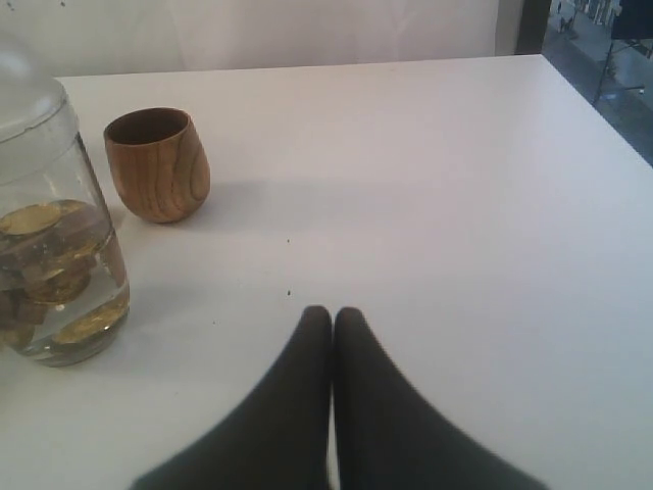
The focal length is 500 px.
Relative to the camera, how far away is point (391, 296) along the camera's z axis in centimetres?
34.7

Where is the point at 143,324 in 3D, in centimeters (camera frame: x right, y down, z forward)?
(-12.2, 6.8, 34.0)

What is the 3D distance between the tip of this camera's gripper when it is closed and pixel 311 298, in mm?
232

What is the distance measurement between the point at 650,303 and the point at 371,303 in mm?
180

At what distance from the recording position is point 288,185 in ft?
1.561

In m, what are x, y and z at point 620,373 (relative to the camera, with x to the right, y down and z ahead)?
(0.168, 0.086, 0.288)

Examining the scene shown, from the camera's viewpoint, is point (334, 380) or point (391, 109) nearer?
point (334, 380)

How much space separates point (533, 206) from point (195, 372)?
0.978 ft

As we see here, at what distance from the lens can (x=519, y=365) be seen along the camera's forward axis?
29.6 cm

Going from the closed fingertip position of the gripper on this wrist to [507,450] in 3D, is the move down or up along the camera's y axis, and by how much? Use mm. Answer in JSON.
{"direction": "down", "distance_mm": 81}

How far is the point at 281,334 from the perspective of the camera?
12.82 inches

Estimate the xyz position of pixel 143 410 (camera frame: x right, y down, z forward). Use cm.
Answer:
(-10.2, 10.6, 28.6)

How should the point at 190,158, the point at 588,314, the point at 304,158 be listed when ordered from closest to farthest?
1. the point at 588,314
2. the point at 190,158
3. the point at 304,158

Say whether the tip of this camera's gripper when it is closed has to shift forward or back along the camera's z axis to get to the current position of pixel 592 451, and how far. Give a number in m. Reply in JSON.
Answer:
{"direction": "forward", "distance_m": 0.132}

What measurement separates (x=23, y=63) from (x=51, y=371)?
184 millimetres

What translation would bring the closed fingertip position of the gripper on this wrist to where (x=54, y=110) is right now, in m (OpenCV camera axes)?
(-0.132, -0.087, 0.124)

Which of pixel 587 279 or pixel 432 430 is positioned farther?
pixel 587 279

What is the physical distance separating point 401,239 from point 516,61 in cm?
44.2

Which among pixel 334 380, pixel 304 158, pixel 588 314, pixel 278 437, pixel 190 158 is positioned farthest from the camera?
pixel 304 158

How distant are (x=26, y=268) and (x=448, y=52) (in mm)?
677

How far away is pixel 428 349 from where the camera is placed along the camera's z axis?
1.014ft

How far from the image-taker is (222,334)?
1.077 ft

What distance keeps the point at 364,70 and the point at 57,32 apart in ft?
1.465

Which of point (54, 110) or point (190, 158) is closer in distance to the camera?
point (54, 110)

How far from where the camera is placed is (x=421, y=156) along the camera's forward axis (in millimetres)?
505

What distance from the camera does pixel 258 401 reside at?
7.7 cm

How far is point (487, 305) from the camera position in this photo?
336 mm
